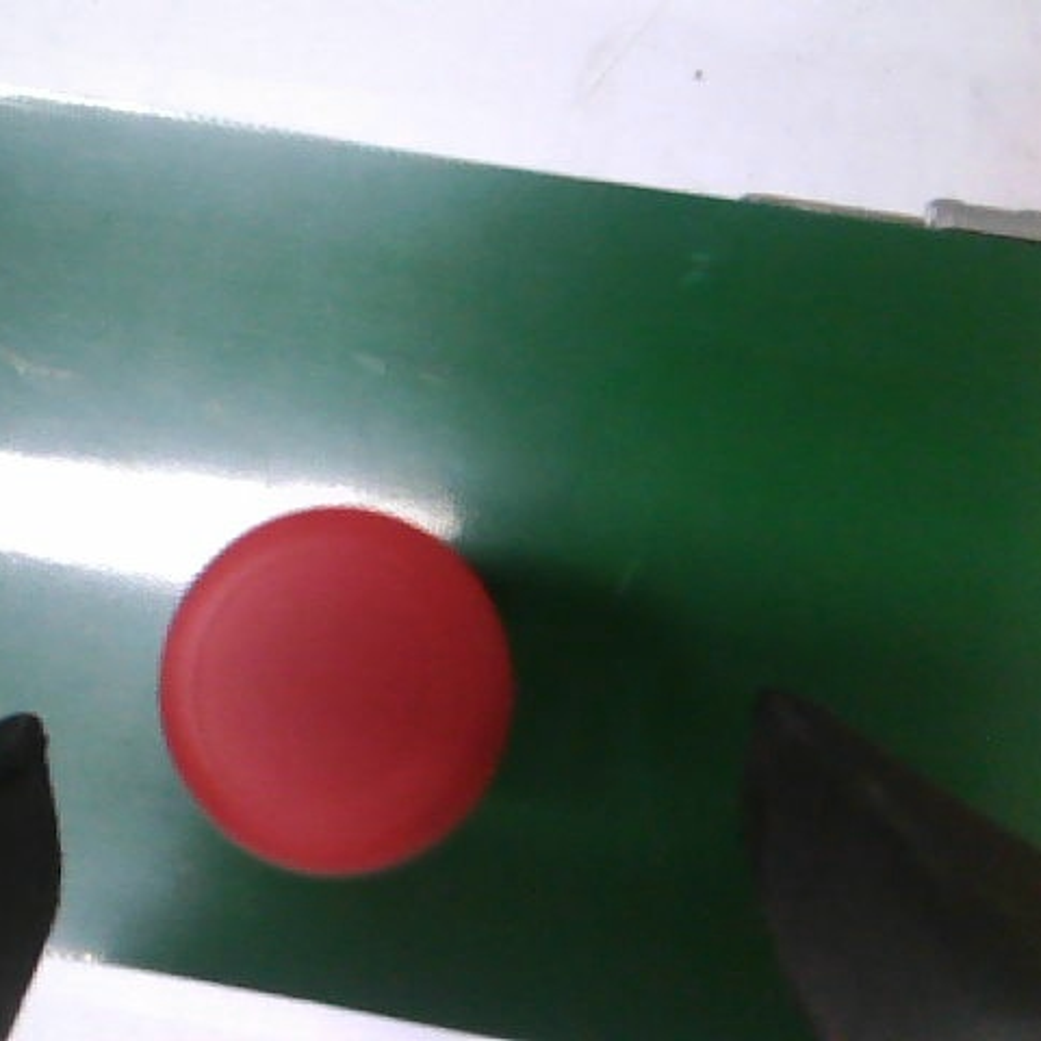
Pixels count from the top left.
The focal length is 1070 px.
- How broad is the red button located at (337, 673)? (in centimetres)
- I'd estimate 4.1 cm.
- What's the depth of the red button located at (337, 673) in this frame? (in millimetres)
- I'd estimate 120 mm.
